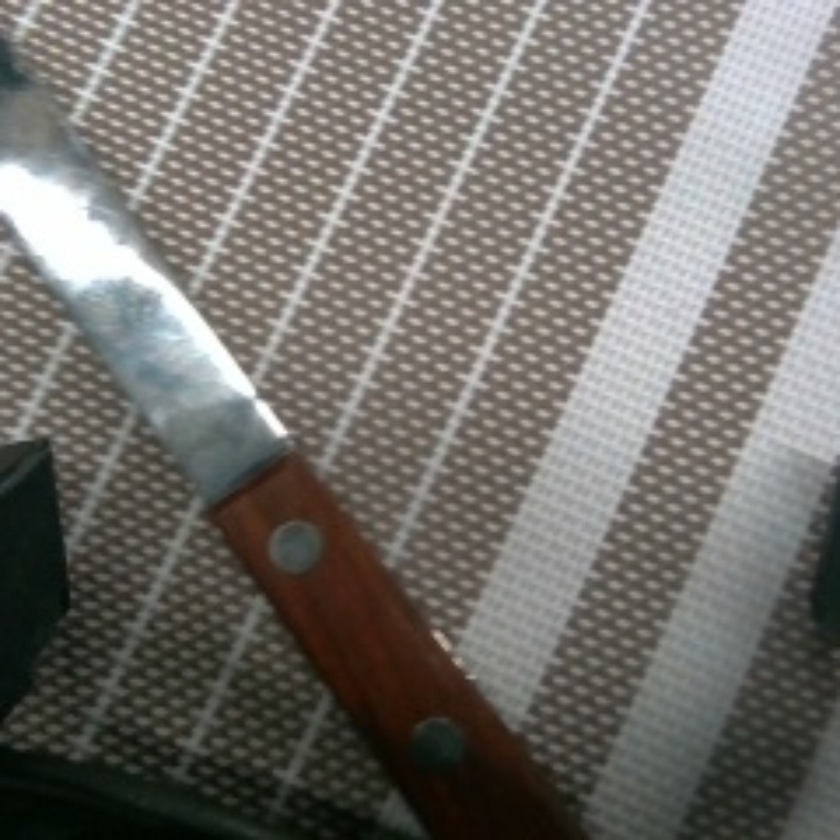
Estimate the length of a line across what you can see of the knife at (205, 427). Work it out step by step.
True size ≈ 1.3 cm
Endpoints: (171, 452), (254, 393)
Size in pixels = √((254 − 171)² + (452 − 393)²) = 102 px
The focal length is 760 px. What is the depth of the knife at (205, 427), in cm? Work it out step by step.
Depth = focal length × true size ÷ size in pixels = 760 × 1.3 ÷ 102 = 9.7 cm
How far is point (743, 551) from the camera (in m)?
0.10
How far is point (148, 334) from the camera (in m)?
0.10
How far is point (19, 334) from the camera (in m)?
0.10
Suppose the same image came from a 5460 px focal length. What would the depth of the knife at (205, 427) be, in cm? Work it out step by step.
Depth = focal length × true size ÷ size in pixels = 5460 × 1.3 ÷ 102 = 69.6 cm
